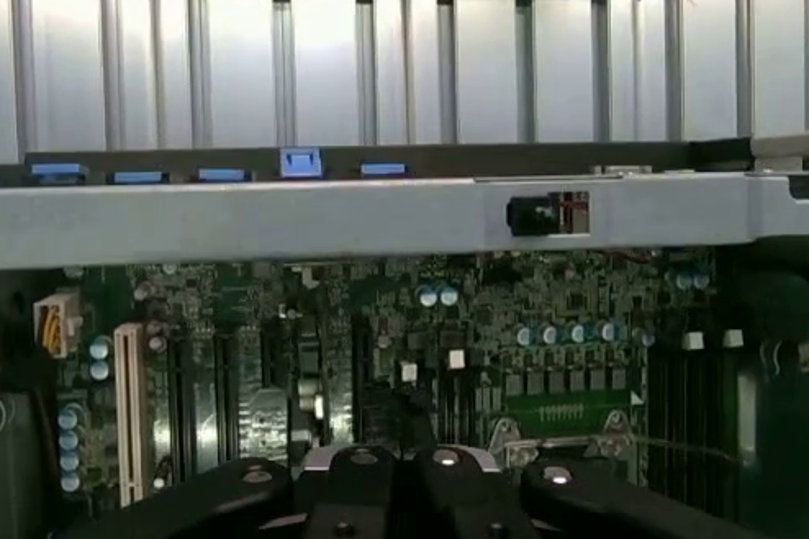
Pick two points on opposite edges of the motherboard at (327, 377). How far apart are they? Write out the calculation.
True size ≈ 27.5 cm
Endpoints: (58, 392), (650, 360)
Size in the image = √((650 - 58)² + (392 - 360)²) = 593 px
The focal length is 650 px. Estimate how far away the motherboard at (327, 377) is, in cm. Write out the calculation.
Distance = focal length × true size / size in the image = 650 × 27.5 / 593 = 30.1 cm
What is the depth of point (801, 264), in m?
0.27
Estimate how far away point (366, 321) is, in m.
0.29
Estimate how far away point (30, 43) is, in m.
0.29
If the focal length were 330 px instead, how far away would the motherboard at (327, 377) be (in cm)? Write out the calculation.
Distance = focal length × true size / size in the image = 330 × 27.5 / 593 = 15.3 cm
